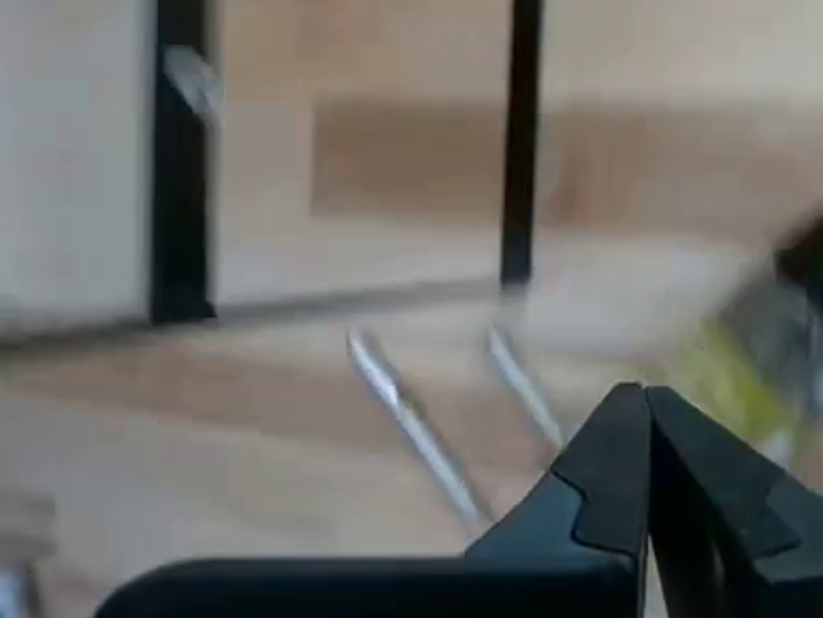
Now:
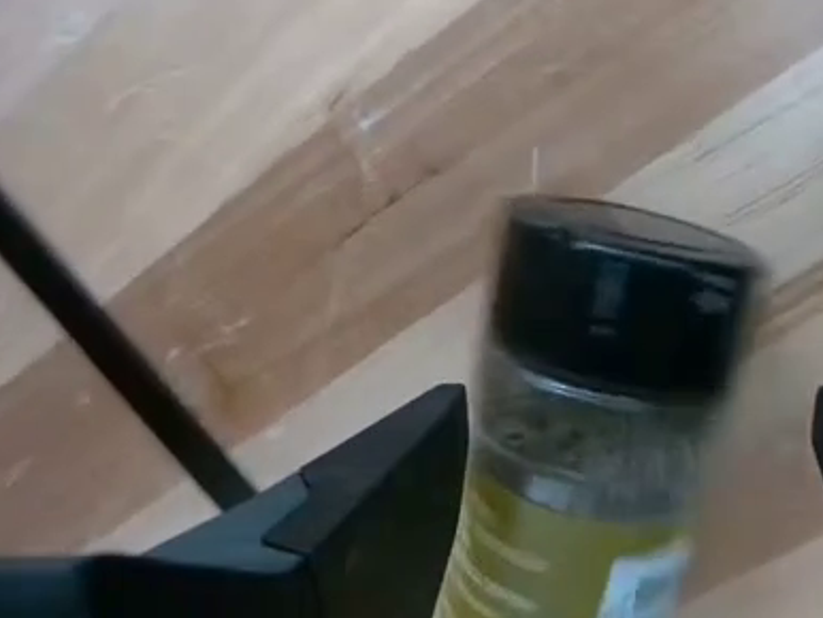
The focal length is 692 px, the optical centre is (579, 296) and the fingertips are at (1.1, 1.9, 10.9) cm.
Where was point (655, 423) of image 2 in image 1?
out of view
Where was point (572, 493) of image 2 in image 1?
[770, 355]
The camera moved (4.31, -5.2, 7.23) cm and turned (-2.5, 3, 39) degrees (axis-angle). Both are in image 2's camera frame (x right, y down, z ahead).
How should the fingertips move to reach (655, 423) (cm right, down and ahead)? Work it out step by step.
In image 1: out of view, so can't triangulate
Estimated depth: about 10.8 cm
Right of the camera = (x - centre x) * depth / focal length = (655 - 579) * 10.8 / 692 = 1.2 cm
Down from the camera = (y - centre y) * depth / focal length = (423 - 296) * 10.8 / 692 = 2.0 cm
From the fingertips = (right, down, depth) - fingertips = (1.2, 2.0, 10.8) - (1.1, 1.9, 10.9) = (0.1, 0.1, -0.1) cm
Between the fingers? yes
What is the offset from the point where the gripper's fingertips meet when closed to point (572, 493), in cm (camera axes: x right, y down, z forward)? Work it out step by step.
In image 1: (770, 355)
Lens distortion: small
Corrected for the turn = (770, 355) rotated by (2.5, -3, -39) degrees = (719, 207)
Parallax in y = 207 - 493 = -286 px
Pixels from centre = 207 - 296 = -89 px
Depth = (focal length * move down - pixels from centre * move ahead) / parallax = (692 * (-5.2) - (-89) * 7.23) / (-286) = (-3598.4 - (-643.47)) / (-286) = -2954.93 / (-286) = 10.3 cm
Right of the camera = (x - centre x) * depth / focal length = (572 - 579) * 10.3 / 692 = -0.1 cm
Down from the camera = (y - centre y) * depth / focal length = (493 - 296) * 10.3 / 692 = 2.9 cm
From the fingertips = (right, down, depth) - fingertips = (-0.1, 2.9, 10.3) - (1.1, 1.9, 10.9) = (-1.2, 1.0, -0.6) cm
Between the fingers? yes
